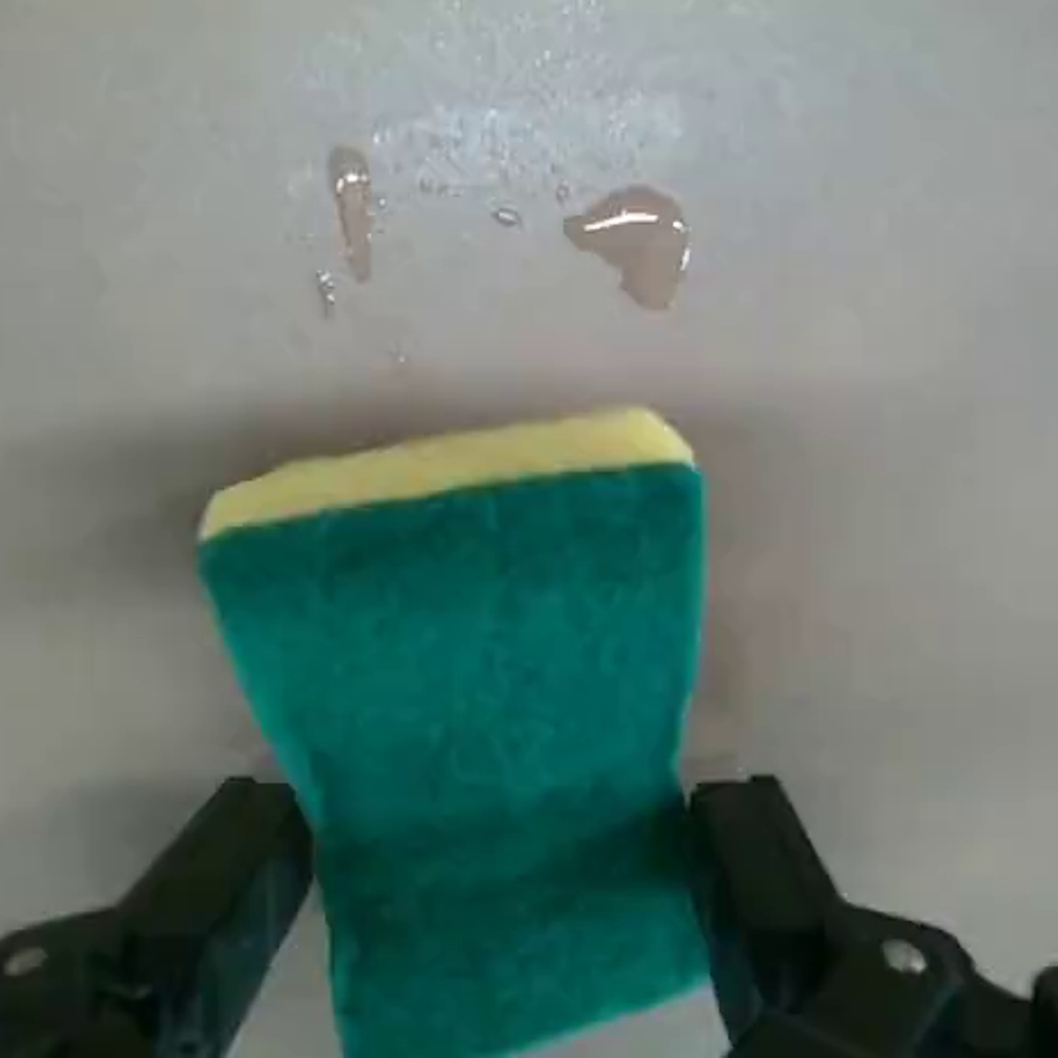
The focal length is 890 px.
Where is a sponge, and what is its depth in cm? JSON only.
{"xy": [459, 617], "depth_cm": 12.0}
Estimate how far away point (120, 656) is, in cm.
15.9
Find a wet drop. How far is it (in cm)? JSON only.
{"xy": [637, 232], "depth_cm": 14.6}
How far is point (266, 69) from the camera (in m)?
0.136
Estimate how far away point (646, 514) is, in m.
0.120
